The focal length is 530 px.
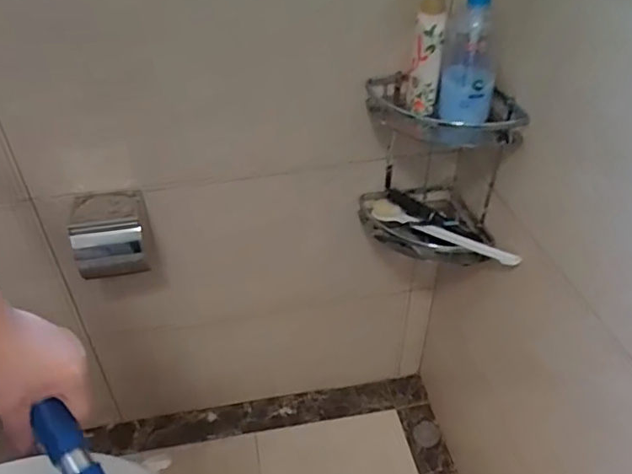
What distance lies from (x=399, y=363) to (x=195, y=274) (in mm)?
650

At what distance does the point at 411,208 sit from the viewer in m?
1.026

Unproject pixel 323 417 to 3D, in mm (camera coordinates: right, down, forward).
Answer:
(18, 466, 1385)

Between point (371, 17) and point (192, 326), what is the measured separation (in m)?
0.725

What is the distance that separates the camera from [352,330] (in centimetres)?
133.5

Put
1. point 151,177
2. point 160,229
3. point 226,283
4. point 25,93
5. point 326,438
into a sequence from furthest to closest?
point 326,438
point 226,283
point 160,229
point 151,177
point 25,93

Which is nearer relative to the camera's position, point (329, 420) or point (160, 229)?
point (160, 229)

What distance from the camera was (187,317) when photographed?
113.9cm

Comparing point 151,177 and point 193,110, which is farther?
point 151,177

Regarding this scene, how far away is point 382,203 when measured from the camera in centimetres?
106.7

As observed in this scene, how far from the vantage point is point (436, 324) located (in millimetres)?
1368

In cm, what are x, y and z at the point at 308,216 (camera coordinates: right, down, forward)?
(-1.5, -4.1, 106.8)

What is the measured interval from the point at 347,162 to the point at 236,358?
56.3 centimetres

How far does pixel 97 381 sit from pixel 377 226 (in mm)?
719

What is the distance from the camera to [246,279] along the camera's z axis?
1129mm

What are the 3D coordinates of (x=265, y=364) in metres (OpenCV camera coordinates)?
(-0.123, 0.313, 1.308)

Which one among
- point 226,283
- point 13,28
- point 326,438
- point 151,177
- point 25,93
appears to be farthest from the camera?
point 326,438

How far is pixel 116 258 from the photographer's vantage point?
2.939ft

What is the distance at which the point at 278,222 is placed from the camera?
1.045 meters

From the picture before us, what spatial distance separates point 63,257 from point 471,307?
0.916 m

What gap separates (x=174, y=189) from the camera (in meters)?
0.917

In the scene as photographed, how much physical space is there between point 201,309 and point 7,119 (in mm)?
523

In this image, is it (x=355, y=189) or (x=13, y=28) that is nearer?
(x=13, y=28)
